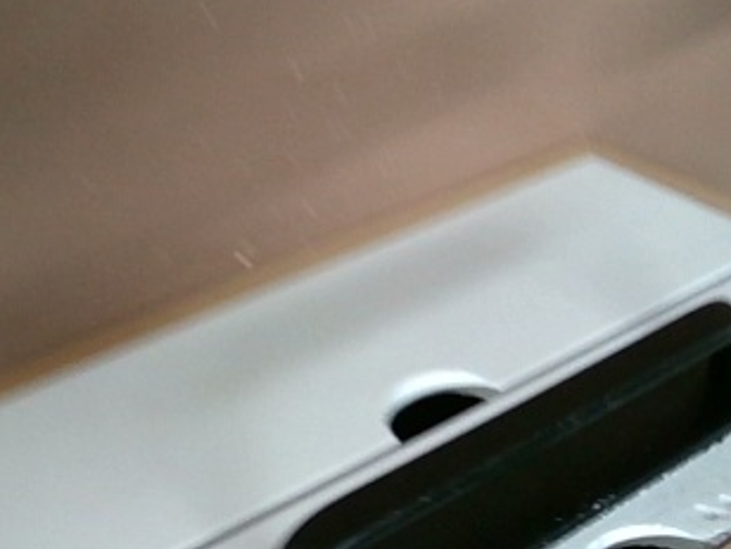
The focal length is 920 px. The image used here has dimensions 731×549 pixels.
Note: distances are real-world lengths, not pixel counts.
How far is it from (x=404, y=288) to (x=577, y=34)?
0.486 feet

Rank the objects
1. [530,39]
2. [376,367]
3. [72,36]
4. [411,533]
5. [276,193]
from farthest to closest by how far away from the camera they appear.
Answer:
[530,39] → [276,193] → [376,367] → [72,36] → [411,533]

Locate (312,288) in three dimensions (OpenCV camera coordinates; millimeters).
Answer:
(-21, 6, 354)

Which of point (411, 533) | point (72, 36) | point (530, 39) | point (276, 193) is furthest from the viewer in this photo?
point (530, 39)

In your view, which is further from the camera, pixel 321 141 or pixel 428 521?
pixel 321 141

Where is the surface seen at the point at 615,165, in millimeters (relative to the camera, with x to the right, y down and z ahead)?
(111, -48, 436)

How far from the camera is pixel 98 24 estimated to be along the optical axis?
0.284 metres

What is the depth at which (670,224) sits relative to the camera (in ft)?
1.274

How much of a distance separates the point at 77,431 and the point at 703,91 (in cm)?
36.4

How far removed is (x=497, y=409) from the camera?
29.2 centimetres

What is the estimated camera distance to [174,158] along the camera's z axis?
0.321 meters

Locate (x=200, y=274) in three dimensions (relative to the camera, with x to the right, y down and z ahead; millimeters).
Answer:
(-63, 0, 350)

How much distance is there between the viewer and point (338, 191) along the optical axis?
0.376 meters

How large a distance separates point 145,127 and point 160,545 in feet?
0.459

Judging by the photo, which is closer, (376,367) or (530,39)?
(376,367)

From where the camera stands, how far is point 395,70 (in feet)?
1.202

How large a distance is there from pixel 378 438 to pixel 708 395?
0.103m

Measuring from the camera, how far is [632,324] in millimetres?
330

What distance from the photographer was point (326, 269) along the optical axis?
1.197 feet

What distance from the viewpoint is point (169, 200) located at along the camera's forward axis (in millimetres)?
327

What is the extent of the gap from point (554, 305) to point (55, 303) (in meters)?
0.178

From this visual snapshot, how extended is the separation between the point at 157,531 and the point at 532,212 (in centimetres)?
21.8
